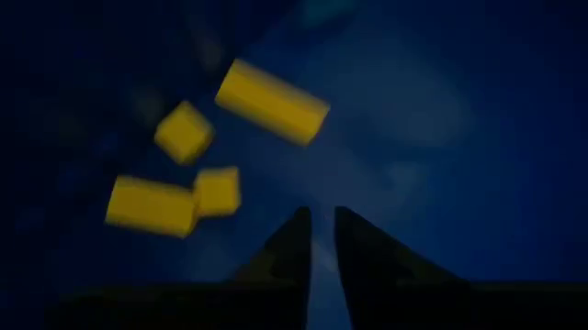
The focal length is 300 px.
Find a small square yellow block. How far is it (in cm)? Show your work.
Pixel: (185, 133)
Opposite edges: (166, 116), (201, 151)
Span in the image = sqrt((201 - 166)^2 + (151 - 116)^2) = 49 px
Physical span: about 3.7 cm
Distance = focal length * physical span / span in the image = 300 * 3.7 / 49 = 22.7 cm
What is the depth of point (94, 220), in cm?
22.8
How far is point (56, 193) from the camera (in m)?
0.19
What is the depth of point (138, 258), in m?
0.23
